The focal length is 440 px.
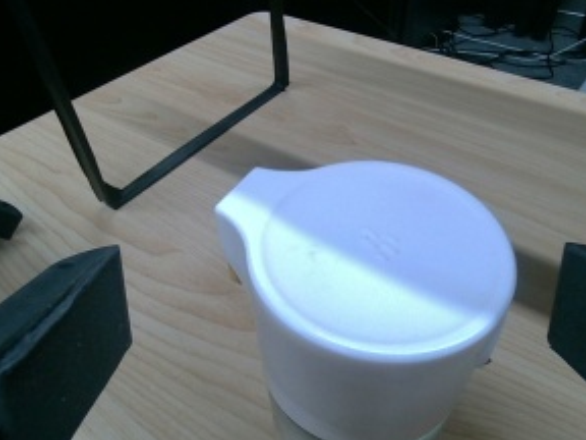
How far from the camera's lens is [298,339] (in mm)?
86

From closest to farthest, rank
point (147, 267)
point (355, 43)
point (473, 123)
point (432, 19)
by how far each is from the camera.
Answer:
point (147, 267) → point (473, 123) → point (355, 43) → point (432, 19)

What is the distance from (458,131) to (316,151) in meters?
0.12

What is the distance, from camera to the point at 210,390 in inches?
8.10

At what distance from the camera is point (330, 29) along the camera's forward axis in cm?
50.5

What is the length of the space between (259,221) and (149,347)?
0.496ft

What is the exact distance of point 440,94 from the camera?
393 mm

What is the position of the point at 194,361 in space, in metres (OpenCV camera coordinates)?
(-0.049, 0.070, 0.217)

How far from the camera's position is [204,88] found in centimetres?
41.5

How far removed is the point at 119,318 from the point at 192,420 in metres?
0.13

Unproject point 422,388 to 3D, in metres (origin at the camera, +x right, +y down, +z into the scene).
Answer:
(0.026, 0.033, 0.087)

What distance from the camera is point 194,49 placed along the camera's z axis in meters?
0.48

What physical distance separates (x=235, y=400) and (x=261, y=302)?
0.426 feet

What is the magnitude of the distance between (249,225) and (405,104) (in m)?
0.32

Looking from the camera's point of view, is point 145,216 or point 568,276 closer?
point 568,276

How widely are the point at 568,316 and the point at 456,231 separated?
0.03 m

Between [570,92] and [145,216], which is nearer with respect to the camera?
[145,216]

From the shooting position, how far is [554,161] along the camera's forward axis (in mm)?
319

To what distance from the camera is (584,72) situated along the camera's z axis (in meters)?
1.62

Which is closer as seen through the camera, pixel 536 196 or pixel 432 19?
pixel 536 196

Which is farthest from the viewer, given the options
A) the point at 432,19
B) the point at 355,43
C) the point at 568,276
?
the point at 432,19

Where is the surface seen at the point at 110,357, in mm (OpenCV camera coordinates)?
(-35, 27, 85)

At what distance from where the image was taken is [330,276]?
91 millimetres
